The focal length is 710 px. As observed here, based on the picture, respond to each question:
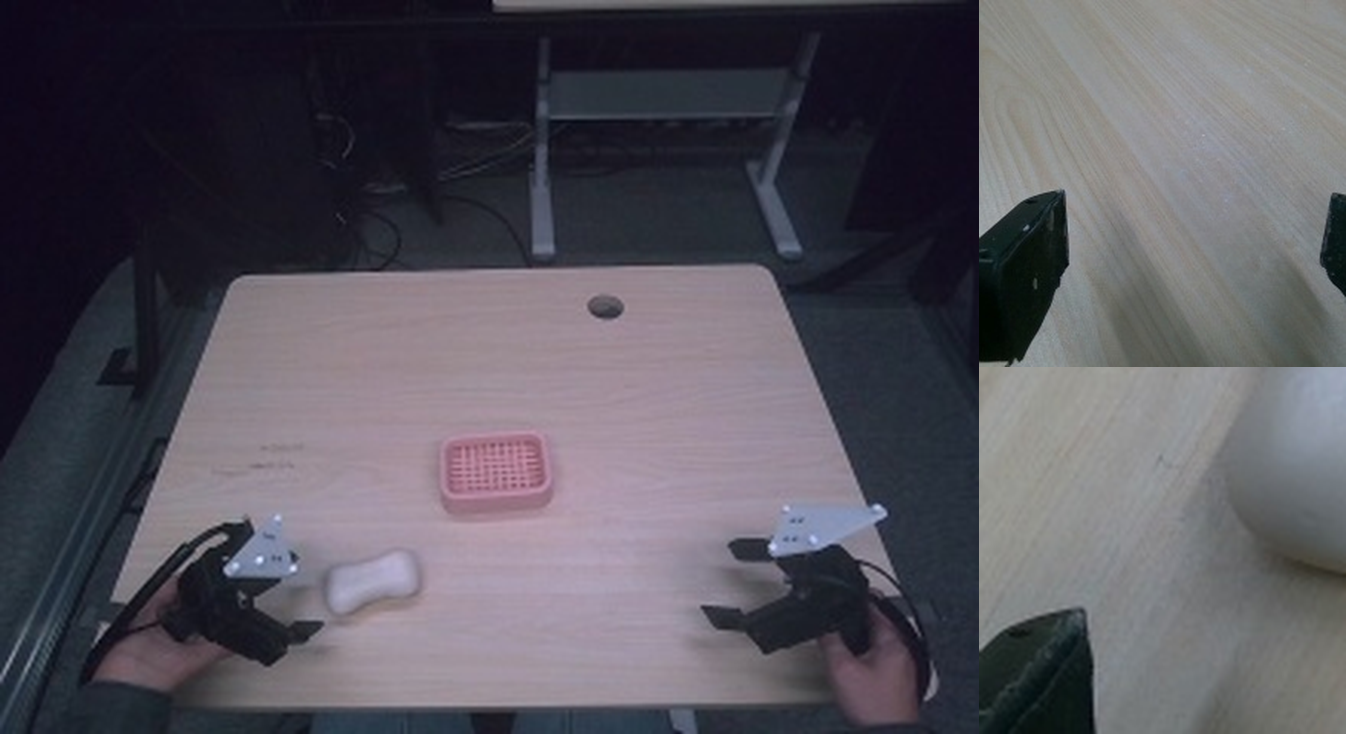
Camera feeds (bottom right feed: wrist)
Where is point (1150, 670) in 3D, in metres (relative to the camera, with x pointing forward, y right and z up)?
(0.133, -0.002, -0.022)

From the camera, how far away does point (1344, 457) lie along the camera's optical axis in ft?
0.341

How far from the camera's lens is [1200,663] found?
0.430 ft

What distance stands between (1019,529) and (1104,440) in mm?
24

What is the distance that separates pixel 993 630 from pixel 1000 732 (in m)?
0.072

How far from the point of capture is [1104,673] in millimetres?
135

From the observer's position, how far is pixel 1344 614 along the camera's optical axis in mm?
127

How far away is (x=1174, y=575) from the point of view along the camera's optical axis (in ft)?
0.451

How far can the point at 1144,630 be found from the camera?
136 mm

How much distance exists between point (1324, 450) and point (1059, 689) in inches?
2.03

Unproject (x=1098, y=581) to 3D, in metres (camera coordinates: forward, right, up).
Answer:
(0.141, -0.012, -0.006)

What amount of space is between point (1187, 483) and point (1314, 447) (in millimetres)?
40

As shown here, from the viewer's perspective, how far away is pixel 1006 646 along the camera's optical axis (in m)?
0.089

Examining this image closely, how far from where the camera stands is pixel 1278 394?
11.1 centimetres

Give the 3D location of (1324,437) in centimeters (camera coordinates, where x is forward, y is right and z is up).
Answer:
(10.5, 2.4, 1.7)

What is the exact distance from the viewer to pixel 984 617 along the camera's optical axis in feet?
0.475
